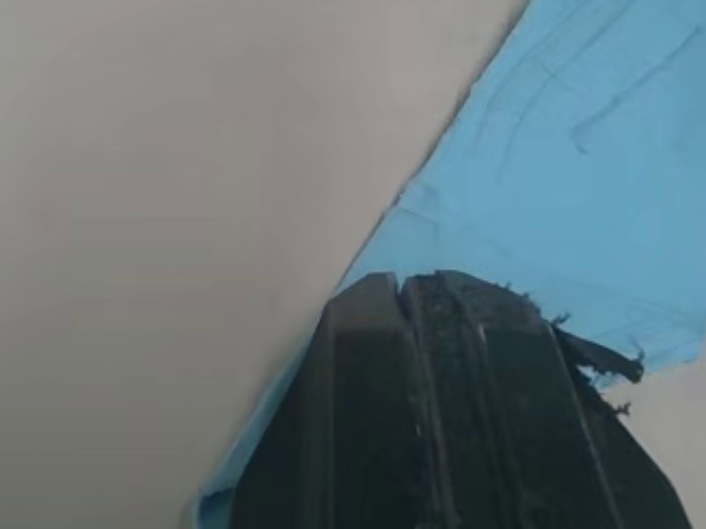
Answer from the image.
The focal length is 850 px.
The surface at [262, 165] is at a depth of 11.1 cm.
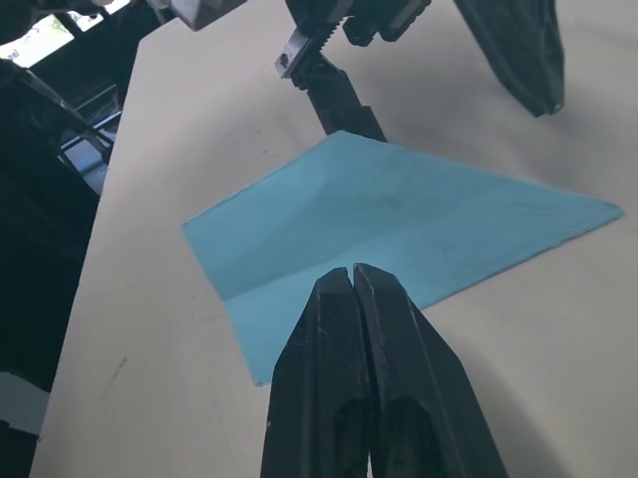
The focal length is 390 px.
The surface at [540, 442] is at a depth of 10.5 cm.
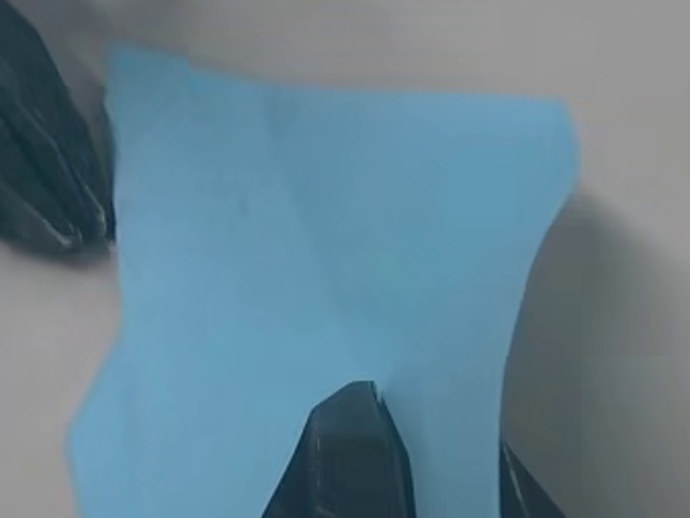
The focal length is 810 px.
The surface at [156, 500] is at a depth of 10.0 cm.
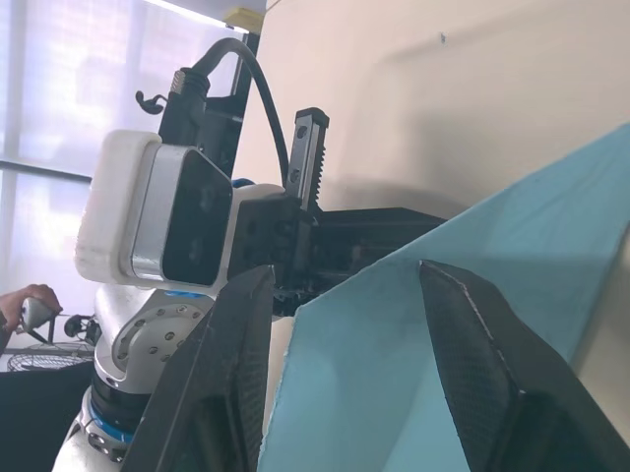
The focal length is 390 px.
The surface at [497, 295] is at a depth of 7.3 cm.
